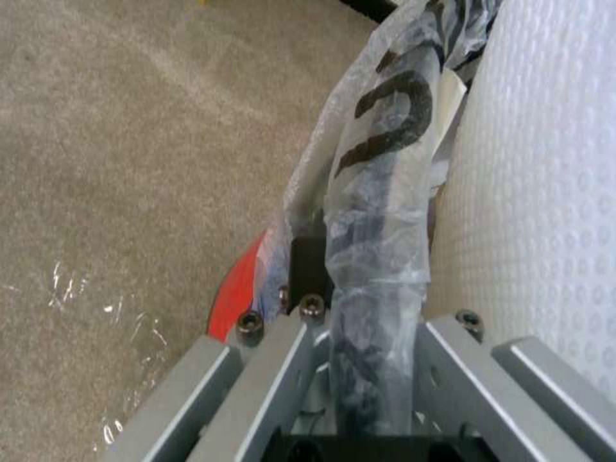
[request] What depth would a depth sensor at the camera report for the spot at pixel 129,224, in meters? Format: JSON
[reply] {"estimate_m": 0.421}
[request] I need the actual distance from the spot at pixel 285,177 to the spot at pixel 129,224, not the on-screen one. Answer in meters. Format: JSON
[reply] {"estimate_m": 0.238}
[request] Is the spot at pixel 81,278 set back farther from the camera than the spot at pixel 170,205? Format: JSON
[reply] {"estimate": false}
[request] Which is the more faraway one, the spot at pixel 188,21 or the spot at pixel 17,148? Format: JSON
[reply] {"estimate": "spot at pixel 188,21"}
[request] Give me the direct distance from the spot at pixel 170,205 to the spot at pixel 188,21. Answer in meters. Format: JSON
[reply] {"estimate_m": 0.317}
[request] how far away is the spot at pixel 17,148 from the spot at pixel 81,278
Answer in meters. Format: JSON
[reply] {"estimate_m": 0.172}
[request] please estimate depth for the spot at pixel 167,22
Answer in meters. Format: JSON
[reply] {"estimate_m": 0.583}
[request] Report the depth value at the spot at pixel 285,177. Answer in meters. Format: JSON
[reply] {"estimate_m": 0.529}
